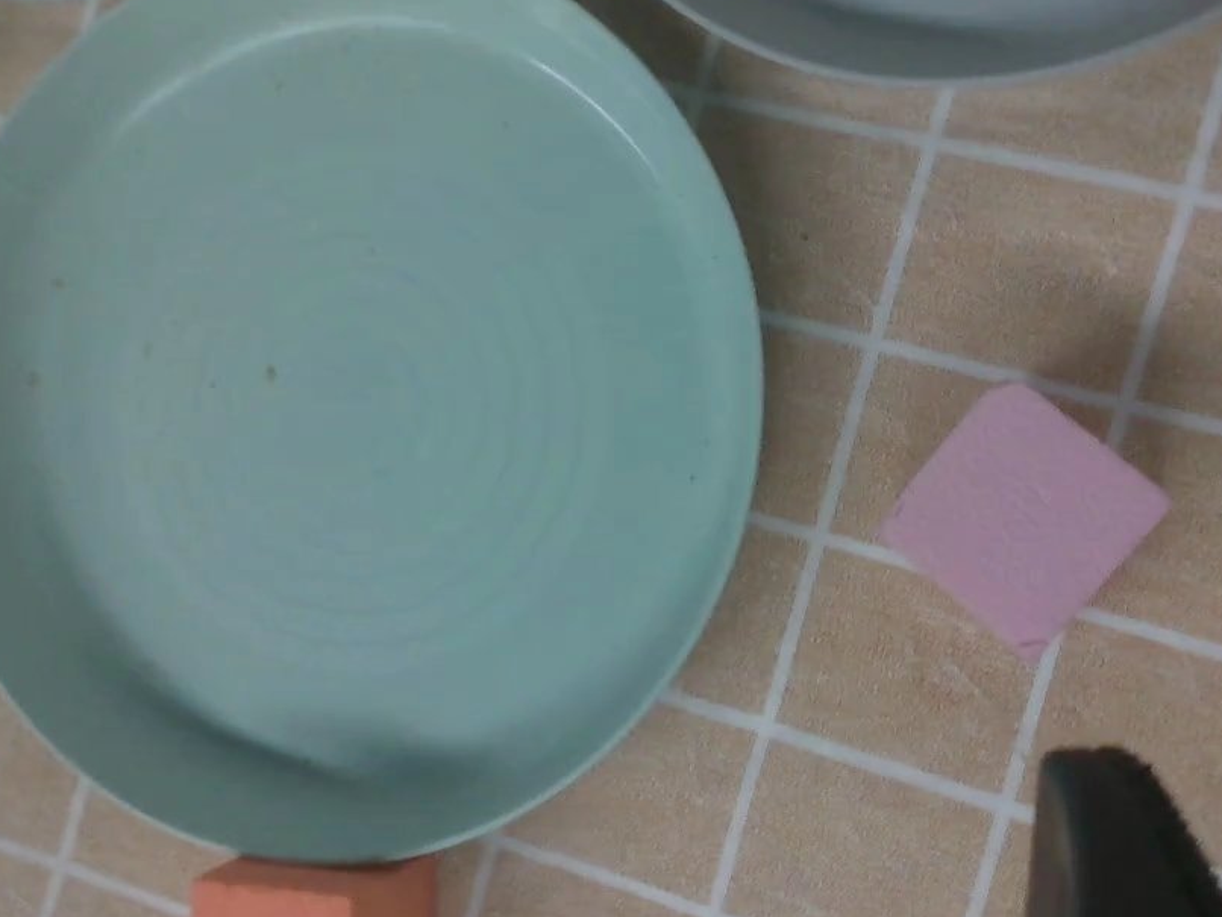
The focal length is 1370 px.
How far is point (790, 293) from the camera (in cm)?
27.3
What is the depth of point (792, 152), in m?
0.27
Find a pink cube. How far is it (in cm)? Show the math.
Location: (1030, 510)
Endpoints: (940, 447), (1102, 582)
Size in the image = sqrt((1102 - 940)^2 + (582 - 447)^2) = 211 px
Physical size: about 3.4 cm
Distance from the camera = focal length * physical size / size in the image = 1370 * 3.4 / 211 = 22.1 cm
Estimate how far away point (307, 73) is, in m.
0.29
